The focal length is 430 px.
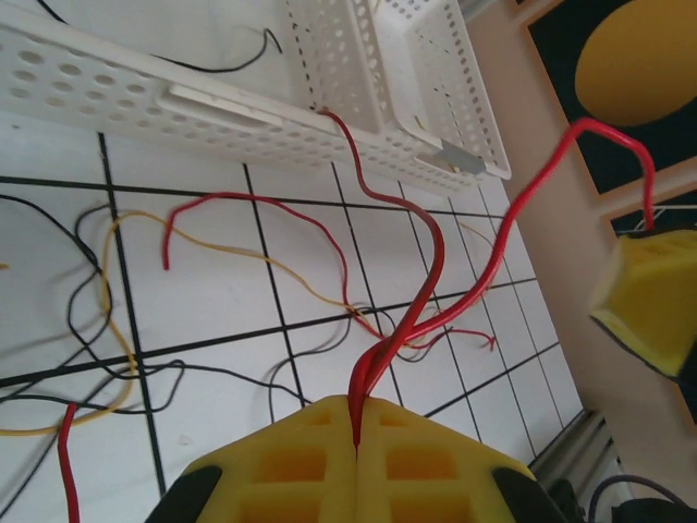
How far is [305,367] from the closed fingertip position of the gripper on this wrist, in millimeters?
217

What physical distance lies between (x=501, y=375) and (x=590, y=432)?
240 mm

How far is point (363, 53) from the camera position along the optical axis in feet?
1.121

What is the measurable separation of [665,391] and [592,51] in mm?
515

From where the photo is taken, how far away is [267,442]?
7.2 centimetres

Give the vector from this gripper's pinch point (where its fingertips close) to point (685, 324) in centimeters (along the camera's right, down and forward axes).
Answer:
(12.5, -1.2, 6.5)

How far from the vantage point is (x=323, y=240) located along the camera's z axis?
1.186 feet

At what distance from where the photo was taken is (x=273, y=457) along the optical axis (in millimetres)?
71

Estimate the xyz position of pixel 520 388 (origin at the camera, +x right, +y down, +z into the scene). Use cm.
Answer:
(20.8, 14.9, 51.3)

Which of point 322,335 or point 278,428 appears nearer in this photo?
point 278,428

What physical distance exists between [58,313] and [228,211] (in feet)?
0.411

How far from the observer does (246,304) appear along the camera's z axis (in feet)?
0.948

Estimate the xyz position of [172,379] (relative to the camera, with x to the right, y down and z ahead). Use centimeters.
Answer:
(-9.7, 6.5, 23.9)

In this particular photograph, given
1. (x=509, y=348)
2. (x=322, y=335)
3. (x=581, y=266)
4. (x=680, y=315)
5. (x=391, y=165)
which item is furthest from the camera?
(x=581, y=266)

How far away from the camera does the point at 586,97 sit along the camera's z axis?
66.0cm

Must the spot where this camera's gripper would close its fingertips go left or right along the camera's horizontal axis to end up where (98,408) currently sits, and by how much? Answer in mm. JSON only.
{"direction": "left", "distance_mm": 123}

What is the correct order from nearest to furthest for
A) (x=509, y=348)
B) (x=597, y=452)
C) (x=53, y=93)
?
(x=53, y=93) < (x=509, y=348) < (x=597, y=452)

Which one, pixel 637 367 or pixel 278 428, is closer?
pixel 278 428

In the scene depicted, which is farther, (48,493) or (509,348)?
(509,348)

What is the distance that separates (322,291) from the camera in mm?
341

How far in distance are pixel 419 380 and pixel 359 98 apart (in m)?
0.247

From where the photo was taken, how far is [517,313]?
57.5 centimetres

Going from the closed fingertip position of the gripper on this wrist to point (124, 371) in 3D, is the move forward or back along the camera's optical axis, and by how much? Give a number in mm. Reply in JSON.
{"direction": "forward", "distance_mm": 130}

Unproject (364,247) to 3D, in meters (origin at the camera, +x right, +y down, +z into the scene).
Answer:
(0.016, -0.015, 0.395)

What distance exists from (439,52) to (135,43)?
429 millimetres

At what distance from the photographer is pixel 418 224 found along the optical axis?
473mm

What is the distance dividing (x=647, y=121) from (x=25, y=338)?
75.1 centimetres
